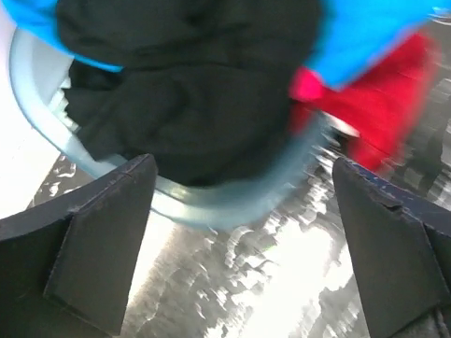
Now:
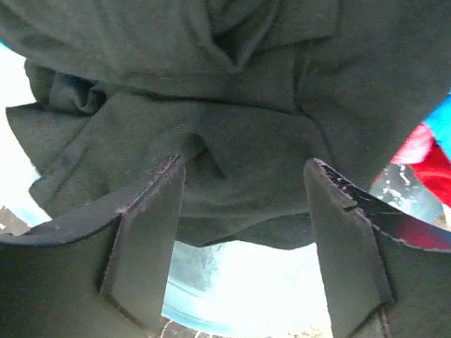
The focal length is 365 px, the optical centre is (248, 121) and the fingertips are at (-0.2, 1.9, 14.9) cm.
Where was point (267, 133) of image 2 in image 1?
[222, 82]
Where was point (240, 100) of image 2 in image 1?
[203, 61]
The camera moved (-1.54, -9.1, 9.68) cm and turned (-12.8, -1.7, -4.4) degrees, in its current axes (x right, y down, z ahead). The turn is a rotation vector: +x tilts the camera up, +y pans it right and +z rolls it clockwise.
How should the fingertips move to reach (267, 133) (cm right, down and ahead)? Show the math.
Same point in image 1: (222, 82)
Lens distortion: small
With the camera's turn undone = (222, 82) rotated by (12.8, 1.7, 4.4) degrees = (238, -5)
Disparity in y = -5 - 133 = -138 px
Pixels from centre = -5 - 121 = -126 px
Depth = (focal length * move down - pixels from centre * move ahead) / disparity = (365 * (-9.1) - (-126) * 9.68) / (-138) = (-3321.5 - (-1219.68)) / (-138) = -2101.82 / (-138) = 15.2 cm
Right of the camera = (x - centre x) * depth / focal length = (267 - 248) * 15.2 / 365 = 0.8 cm
Down from the camera = (y - centre y) * depth / focal length = (133 - 121) * 15.2 / 365 = 0.5 cm
Offset = (right, down, depth) - fingertips = (0.8, 0.5, 15.2) - (-0.2, 1.9, 14.9) = (1.0, -1.4, 0.3) cm
Would closing now pinch that exact spot? maybe
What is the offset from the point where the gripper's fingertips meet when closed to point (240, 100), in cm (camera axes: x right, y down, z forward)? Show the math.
Same point in image 1: (203, 61)
Lens distortion: small
With the camera's turn undone = (203, 61) rotated by (12.8, 1.7, 4.4) degrees = (220, -30)
Disparity in y = -30 - 100 = -130 px
Pixels from centre = -30 - 121 = -151 px
Depth = (focal length * move down - pixels from centre * move ahead) / disparity = (365 * (-9.1) - (-151) * 9.68) / (-130) = (-3321.5 - (-1461.68)) / (-130) = -1859.82 / (-130) = 14.3 cm
Right of the camera = (x - centre x) * depth / focal length = (240 - 248) * 14.3 / 365 = -0.3 cm
Down from the camera = (y - centre y) * depth / focal length = (100 - 121) * 14.3 / 365 = -0.8 cm
Offset = (right, down, depth) - fingertips = (-0.3, -0.8, 14.3) - (-0.2, 1.9, 14.9) = (-0.1, -2.7, -0.6) cm
Would closing now pinch that exact spot? no
